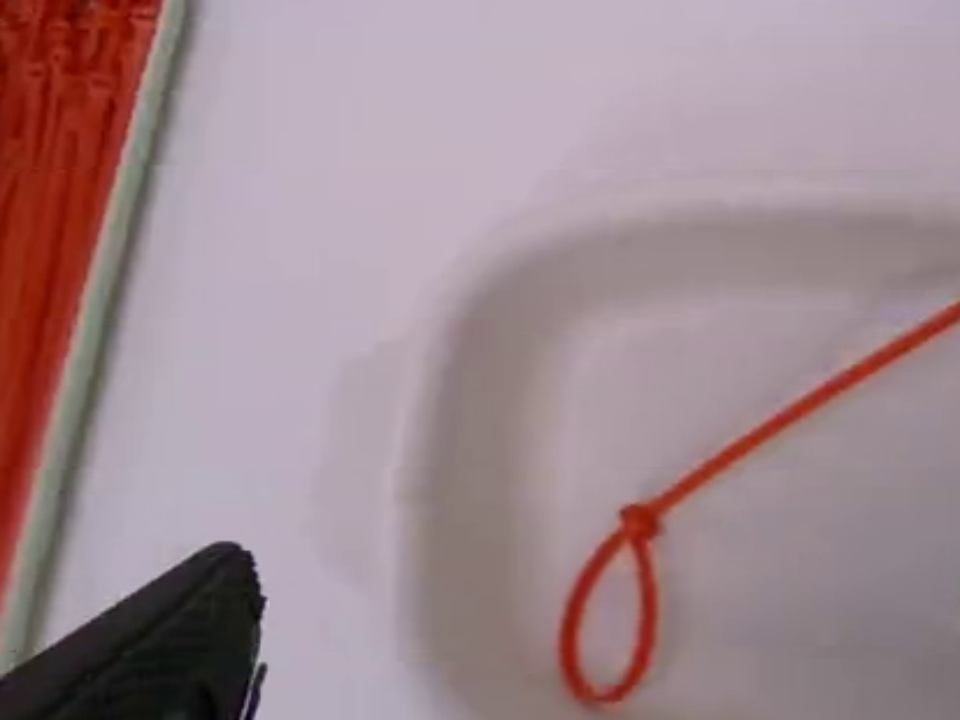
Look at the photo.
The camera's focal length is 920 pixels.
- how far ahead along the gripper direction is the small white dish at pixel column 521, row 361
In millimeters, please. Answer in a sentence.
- For the fingertips to be even with the small white dish at pixel column 521, row 361, the arm must advance 147 mm.
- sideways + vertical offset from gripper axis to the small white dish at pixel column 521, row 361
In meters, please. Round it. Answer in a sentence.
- The sideways and vertical offset from the gripper's axis to the small white dish at pixel column 521, row 361 is 0.03 m to the left and 0.07 m down.
